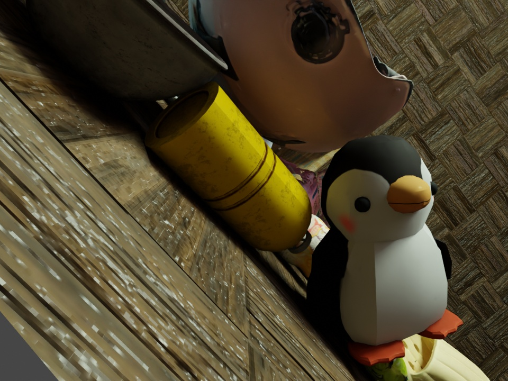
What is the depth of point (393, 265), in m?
0.387
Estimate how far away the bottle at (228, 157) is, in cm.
40.2
